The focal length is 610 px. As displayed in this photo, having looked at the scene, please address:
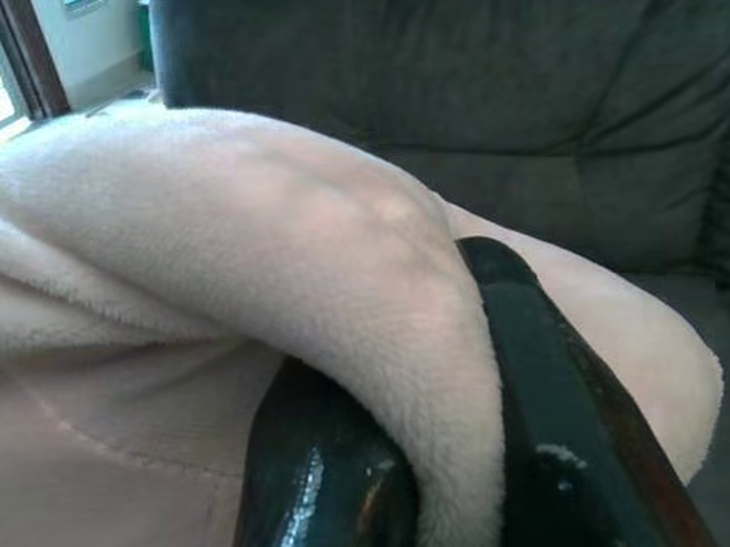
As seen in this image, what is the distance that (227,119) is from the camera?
7.5cm

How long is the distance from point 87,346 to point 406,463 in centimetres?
4.6

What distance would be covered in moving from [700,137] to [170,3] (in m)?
0.64

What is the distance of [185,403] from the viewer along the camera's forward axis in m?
0.09

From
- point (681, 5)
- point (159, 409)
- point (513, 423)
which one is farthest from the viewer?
point (681, 5)

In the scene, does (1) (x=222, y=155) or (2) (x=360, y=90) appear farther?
(2) (x=360, y=90)

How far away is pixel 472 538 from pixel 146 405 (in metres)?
0.05

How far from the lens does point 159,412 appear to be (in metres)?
0.09

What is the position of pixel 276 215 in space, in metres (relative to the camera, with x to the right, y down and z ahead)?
(-0.009, -0.006, 0.061)

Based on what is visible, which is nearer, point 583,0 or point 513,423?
point 513,423

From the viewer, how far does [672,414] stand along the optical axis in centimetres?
9.1

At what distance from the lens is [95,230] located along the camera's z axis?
6.6 centimetres

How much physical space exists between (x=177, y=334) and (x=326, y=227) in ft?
0.08

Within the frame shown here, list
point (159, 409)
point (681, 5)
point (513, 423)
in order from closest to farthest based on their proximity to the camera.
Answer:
1. point (513, 423)
2. point (159, 409)
3. point (681, 5)

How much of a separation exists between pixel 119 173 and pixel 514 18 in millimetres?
636

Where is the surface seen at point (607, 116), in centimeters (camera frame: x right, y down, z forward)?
(24.6, -16.0, 63.4)

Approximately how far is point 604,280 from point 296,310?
7.5 centimetres

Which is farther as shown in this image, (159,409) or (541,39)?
(541,39)

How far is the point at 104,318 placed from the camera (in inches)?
2.84

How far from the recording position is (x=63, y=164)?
0.07 metres

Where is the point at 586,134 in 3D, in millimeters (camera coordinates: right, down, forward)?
(228, -144, 641)

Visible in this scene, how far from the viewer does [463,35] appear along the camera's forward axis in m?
0.64

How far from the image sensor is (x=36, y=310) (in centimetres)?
7.6
